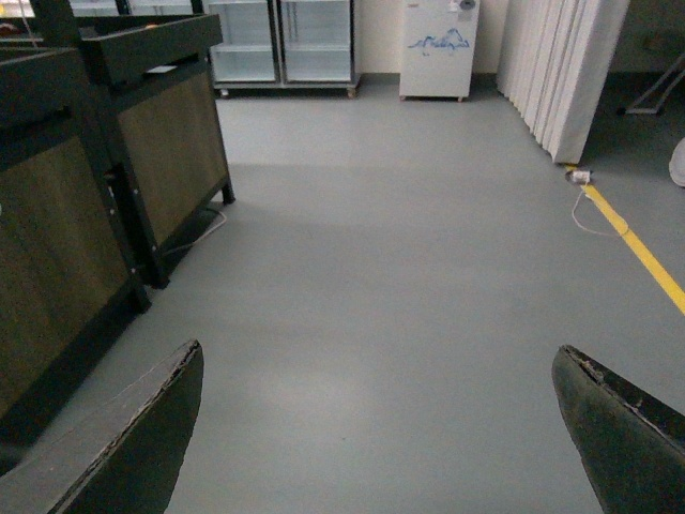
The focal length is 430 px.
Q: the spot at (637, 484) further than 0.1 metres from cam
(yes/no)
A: no
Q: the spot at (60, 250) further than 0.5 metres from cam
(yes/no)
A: yes
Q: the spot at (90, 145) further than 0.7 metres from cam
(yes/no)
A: yes
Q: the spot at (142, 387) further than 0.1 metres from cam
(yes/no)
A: no
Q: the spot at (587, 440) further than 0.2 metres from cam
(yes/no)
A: no
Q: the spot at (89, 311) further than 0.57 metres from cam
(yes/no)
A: yes
